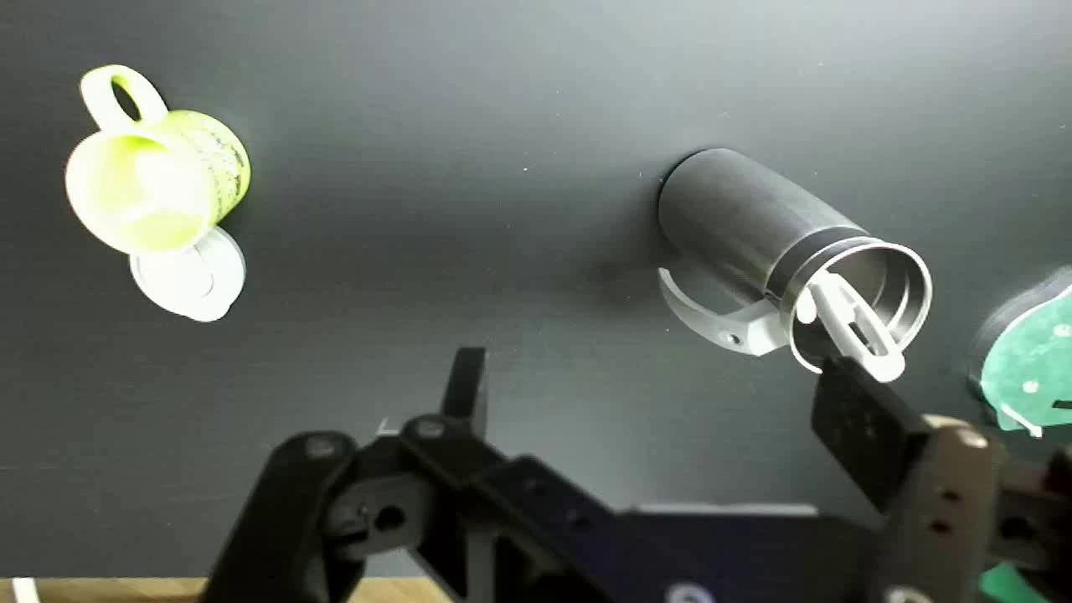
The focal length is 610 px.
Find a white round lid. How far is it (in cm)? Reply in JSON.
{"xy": [197, 280], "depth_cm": 50.8}
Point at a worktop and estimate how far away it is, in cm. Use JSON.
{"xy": [519, 226], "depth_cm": 54.2}
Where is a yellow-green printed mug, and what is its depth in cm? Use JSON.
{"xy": [159, 184], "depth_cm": 45.2}
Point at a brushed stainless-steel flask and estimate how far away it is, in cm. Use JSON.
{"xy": [746, 208], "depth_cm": 41.6}
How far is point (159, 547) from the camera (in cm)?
64.5
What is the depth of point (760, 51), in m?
0.51
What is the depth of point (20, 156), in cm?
47.0
